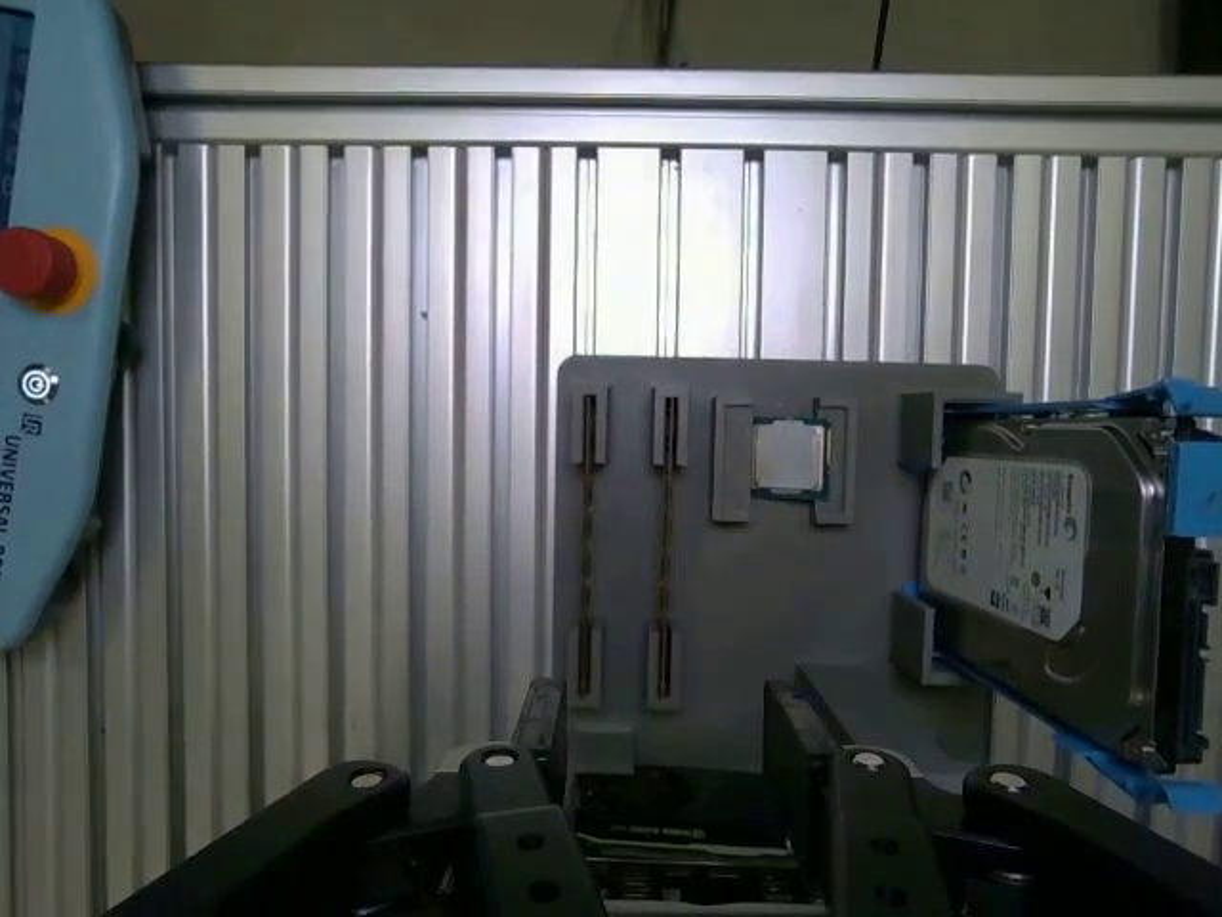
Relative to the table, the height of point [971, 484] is 55 mm.
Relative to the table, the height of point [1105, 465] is 132 mm.
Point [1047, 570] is 107 mm above the table.
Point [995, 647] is 78 mm above the table.
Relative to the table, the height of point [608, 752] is 21 mm.
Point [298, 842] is 275 mm above the table.
